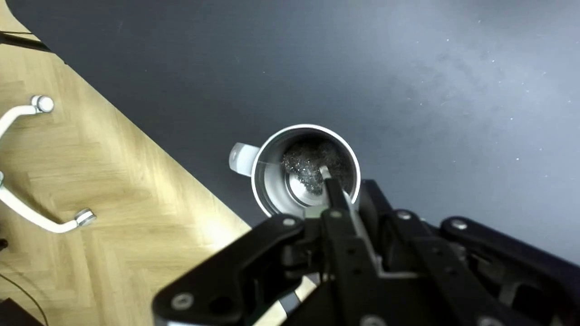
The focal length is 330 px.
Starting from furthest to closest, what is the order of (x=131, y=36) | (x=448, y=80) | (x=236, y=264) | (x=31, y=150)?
(x=31, y=150), (x=131, y=36), (x=448, y=80), (x=236, y=264)

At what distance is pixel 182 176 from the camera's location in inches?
52.08

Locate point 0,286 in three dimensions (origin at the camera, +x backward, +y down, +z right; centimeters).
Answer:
(-153.2, 56.2, -133.8)

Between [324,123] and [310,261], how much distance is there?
37.3 cm

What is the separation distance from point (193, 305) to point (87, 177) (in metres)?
1.53

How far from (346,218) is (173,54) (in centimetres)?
45.1

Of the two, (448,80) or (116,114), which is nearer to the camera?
(448,80)

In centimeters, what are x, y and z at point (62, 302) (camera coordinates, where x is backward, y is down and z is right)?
(-150.4, 62.4, -103.5)

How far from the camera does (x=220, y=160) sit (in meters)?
0.51

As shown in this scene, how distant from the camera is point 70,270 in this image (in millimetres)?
1467

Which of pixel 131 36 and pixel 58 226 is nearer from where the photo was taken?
pixel 131 36

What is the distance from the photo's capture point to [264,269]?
0.10 metres

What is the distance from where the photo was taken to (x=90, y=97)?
4.287ft

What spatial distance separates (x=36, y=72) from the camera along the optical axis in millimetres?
1316

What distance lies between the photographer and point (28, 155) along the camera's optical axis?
1.39m

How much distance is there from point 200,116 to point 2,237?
1562 mm

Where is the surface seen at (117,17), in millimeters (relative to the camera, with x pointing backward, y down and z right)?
(-489, -217, -257)

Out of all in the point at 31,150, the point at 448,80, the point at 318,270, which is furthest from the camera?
the point at 31,150

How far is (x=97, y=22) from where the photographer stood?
1.623 feet

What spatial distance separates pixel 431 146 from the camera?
1.537 feet

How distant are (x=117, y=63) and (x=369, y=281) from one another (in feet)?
1.76

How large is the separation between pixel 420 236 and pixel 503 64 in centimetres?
43.1

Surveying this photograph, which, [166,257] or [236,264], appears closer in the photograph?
[236,264]
